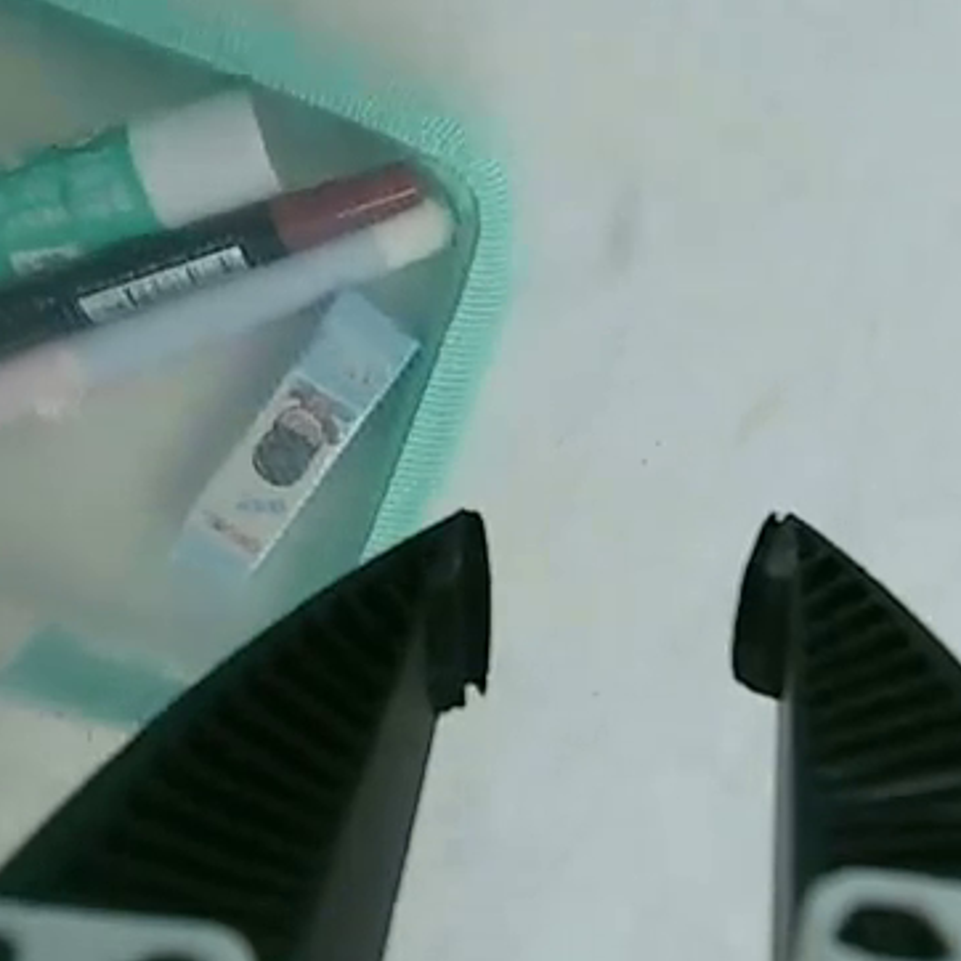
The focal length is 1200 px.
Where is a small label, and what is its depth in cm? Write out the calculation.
Location: (181, 280)
Opposite edges: (83, 312), (245, 258)
Span in pixels = sqrt((245 - 83)^2 + (312 - 258)^2) = 171 px
Real span: about 3.3 cm
Depth = focal length * real span / span in pixels = 1200 * 3.3 / 171 = 23.2 cm
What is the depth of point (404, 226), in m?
0.242
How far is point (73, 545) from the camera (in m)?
0.251
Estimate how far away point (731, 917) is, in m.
0.275
